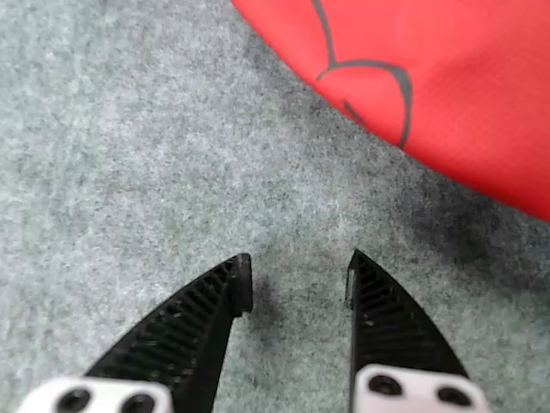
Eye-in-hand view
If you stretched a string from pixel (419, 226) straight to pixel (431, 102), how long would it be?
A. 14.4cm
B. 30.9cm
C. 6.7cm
C
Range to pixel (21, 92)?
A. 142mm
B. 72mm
A
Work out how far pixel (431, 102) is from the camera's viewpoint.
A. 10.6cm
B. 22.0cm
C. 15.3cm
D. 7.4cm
D
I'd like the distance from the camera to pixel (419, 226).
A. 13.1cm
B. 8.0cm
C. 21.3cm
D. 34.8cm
A
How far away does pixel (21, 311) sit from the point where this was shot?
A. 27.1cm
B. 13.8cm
B
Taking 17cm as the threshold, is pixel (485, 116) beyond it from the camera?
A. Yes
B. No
B
